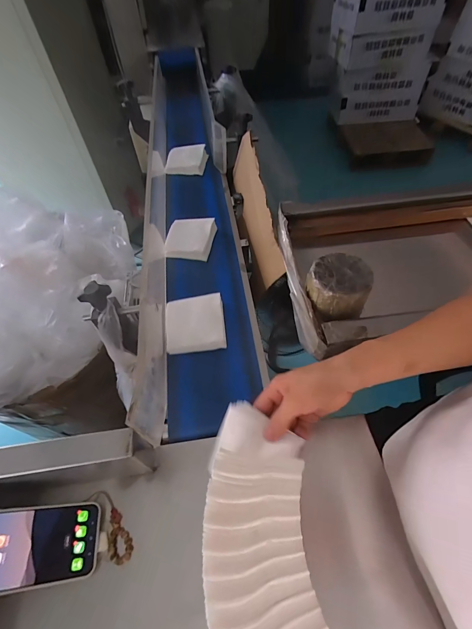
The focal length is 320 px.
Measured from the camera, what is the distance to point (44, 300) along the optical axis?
70.9cm

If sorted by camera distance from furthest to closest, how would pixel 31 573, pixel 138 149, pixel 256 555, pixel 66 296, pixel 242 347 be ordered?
pixel 138 149 > pixel 66 296 > pixel 242 347 > pixel 31 573 > pixel 256 555

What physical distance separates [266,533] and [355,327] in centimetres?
26.7

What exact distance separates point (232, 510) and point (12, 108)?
170.0 centimetres

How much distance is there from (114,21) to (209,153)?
909mm

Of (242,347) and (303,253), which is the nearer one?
(242,347)

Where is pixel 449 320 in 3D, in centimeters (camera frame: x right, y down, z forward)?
(24.2, 0.6, 35.9)

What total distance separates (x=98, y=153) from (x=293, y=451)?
1.656 metres

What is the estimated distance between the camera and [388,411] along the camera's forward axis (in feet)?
1.902

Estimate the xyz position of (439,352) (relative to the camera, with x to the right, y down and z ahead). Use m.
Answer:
(0.231, 0.043, 0.358)

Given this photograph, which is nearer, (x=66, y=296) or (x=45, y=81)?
(x=66, y=296)

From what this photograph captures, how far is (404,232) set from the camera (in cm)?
63.4

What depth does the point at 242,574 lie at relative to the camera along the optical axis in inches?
11.20

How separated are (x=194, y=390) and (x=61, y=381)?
467 mm

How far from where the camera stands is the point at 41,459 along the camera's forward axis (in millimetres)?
339

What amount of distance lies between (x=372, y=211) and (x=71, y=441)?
0.607m

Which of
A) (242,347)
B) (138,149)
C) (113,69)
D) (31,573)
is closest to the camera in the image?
(31,573)

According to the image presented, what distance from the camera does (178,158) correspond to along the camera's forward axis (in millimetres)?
854

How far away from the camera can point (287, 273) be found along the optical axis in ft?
1.799

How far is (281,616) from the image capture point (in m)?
0.269

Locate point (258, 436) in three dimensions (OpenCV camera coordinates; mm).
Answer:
(28, 150, 389)

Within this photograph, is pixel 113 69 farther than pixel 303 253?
Yes

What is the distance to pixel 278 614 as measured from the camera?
26.9 centimetres
